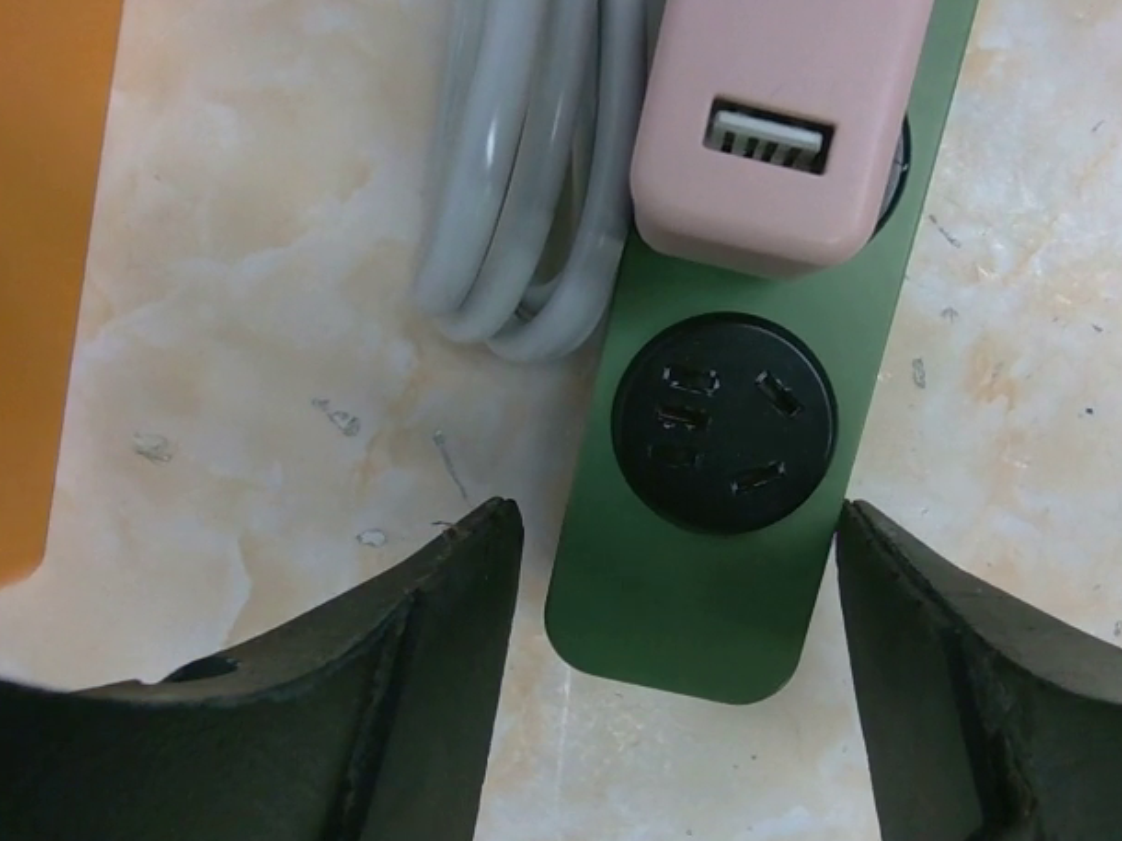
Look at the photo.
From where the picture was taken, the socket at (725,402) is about thirteen centimetres away.
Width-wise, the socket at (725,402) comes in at four centimetres.
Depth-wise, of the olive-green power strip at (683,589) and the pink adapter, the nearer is the pink adapter.
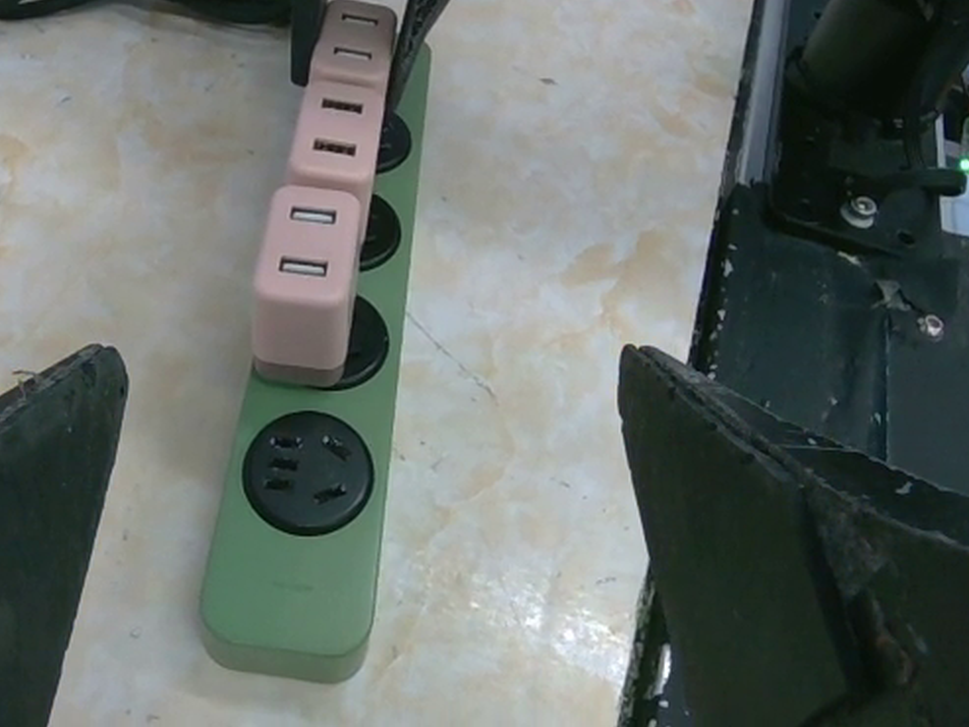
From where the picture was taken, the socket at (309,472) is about twenty-four centimetres away.
